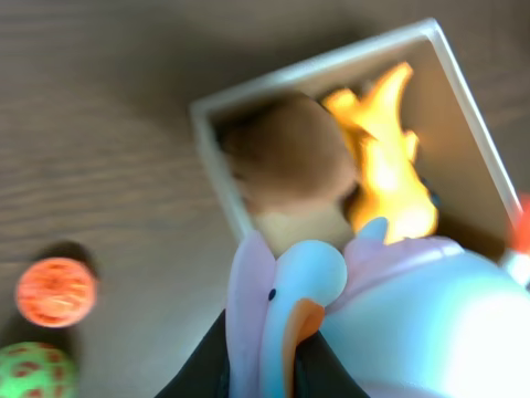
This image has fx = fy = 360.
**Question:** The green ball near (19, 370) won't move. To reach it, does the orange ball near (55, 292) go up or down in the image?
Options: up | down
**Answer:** down

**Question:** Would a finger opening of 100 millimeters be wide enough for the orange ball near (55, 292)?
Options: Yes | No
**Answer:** Yes

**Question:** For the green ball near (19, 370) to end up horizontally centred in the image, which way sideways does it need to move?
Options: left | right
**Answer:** right

